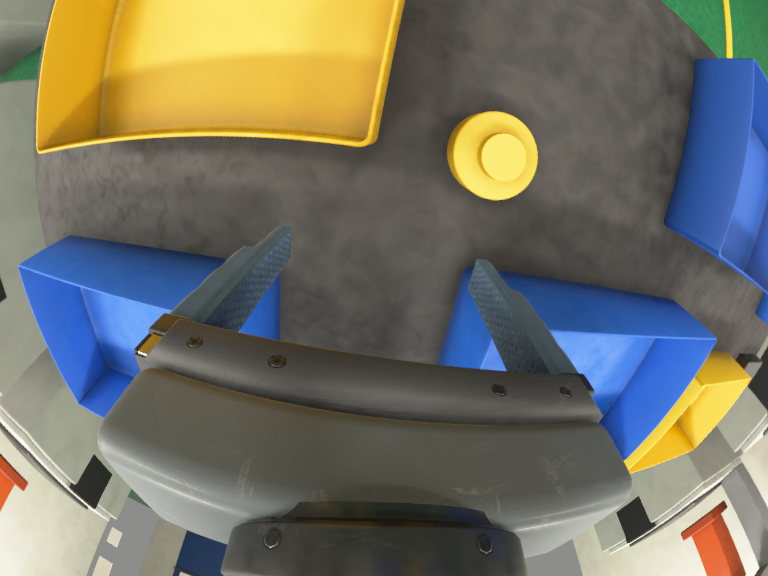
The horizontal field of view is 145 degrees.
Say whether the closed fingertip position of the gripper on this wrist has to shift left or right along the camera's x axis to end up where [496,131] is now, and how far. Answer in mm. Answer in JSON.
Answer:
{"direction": "right", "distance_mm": 118}

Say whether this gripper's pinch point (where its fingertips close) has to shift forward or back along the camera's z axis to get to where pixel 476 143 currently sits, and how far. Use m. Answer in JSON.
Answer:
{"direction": "forward", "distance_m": 0.073}

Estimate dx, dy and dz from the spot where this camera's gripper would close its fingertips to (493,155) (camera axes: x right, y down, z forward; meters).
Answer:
(0.110, -0.112, 0.064)

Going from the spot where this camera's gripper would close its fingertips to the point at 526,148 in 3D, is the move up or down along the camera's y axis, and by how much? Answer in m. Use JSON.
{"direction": "up", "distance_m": 0.130}

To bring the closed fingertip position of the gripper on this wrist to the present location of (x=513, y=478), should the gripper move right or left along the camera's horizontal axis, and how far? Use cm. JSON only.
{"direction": "right", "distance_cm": 2.7}

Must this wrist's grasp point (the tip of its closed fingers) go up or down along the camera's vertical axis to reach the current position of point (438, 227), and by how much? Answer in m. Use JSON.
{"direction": "up", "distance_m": 0.054}

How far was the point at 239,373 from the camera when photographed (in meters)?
0.06

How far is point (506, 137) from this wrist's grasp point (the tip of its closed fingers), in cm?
18.7

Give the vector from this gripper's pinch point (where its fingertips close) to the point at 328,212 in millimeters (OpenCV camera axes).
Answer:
(-67, -71, 150)

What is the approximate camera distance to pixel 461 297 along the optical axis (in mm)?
383

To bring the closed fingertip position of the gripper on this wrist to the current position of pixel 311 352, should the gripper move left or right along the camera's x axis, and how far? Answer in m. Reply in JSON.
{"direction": "left", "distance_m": 0.018}

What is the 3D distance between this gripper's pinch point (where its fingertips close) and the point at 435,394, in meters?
0.14

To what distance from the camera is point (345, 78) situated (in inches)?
10.95

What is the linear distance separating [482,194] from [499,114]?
0.300ft

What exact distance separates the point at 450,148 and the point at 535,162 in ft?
0.32

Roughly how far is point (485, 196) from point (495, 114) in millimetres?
92

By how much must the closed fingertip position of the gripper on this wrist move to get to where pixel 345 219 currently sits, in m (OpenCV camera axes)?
(-0.046, -0.063, 0.154)

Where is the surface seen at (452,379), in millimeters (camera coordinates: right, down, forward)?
(18, 24, 76)

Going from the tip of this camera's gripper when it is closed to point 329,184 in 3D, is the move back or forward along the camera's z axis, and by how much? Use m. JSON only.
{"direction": "forward", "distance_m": 0.133}

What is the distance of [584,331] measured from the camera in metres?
0.27
